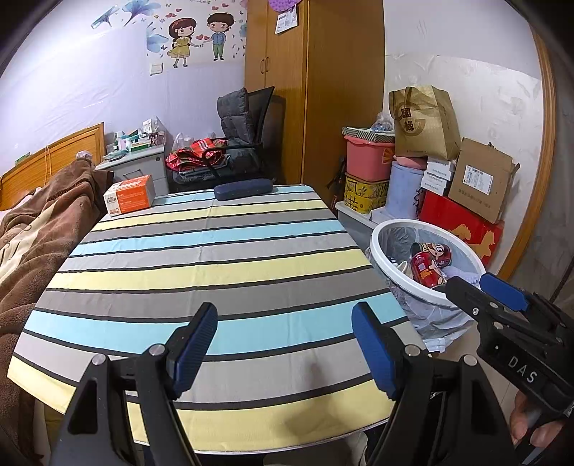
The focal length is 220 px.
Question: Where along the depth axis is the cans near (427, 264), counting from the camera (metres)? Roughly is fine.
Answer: approximately 0.32 metres

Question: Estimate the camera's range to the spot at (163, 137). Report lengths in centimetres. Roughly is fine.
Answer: approximately 108 centimetres

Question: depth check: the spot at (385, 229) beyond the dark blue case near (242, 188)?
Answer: nope

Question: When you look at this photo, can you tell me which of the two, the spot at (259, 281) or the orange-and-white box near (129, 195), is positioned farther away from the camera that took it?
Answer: the orange-and-white box near (129, 195)

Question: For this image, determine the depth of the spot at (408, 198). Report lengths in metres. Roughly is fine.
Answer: approximately 0.87 metres

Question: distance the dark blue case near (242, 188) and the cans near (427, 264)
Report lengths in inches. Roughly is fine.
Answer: approximately 17 inches

